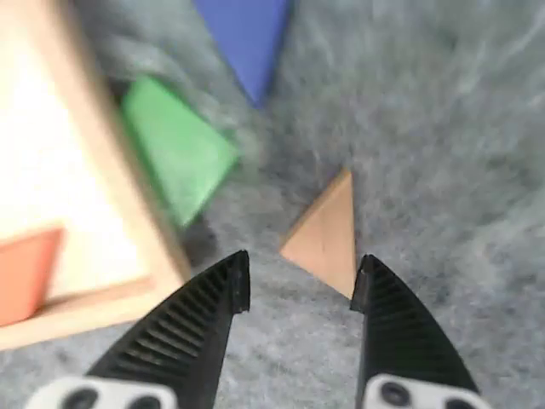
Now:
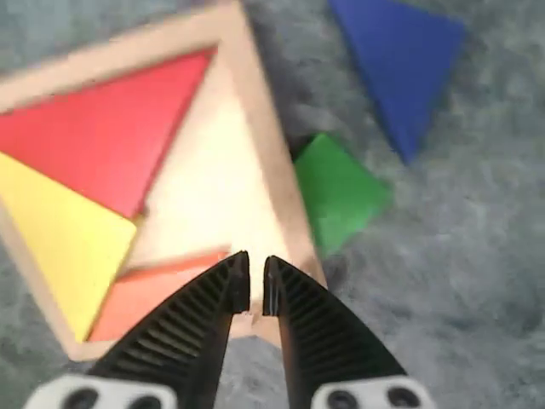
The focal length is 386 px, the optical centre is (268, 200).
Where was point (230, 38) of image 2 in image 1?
out of view
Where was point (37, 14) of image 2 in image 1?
out of view
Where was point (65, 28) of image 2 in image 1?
out of view
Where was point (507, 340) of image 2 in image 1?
hidden
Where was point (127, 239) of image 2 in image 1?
out of view
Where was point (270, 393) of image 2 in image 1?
hidden
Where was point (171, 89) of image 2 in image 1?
out of view
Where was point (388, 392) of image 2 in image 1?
on the gripper
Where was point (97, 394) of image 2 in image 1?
on the gripper
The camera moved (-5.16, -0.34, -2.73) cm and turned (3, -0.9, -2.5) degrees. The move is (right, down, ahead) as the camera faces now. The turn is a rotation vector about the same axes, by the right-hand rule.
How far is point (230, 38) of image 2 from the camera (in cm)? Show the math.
In image 1: out of view, so can't triangulate
Depth by eye ≈ 13.0 cm
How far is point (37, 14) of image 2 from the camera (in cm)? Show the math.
In image 1: out of view, so can't triangulate
Depth by eye ≈ 13.9 cm
